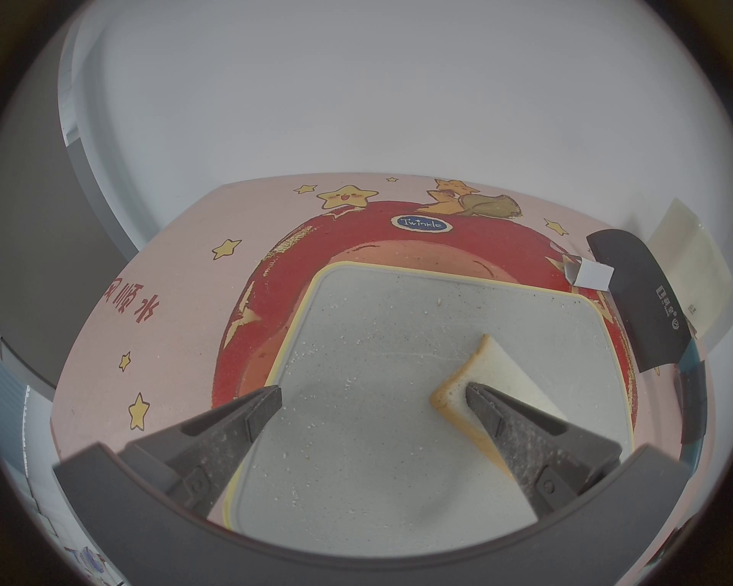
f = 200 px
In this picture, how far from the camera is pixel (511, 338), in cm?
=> 11.6 centimeters.
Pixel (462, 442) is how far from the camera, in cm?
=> 8.0 centimeters.
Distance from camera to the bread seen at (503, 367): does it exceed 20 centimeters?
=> No.
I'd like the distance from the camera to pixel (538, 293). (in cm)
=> 14.0 centimeters.
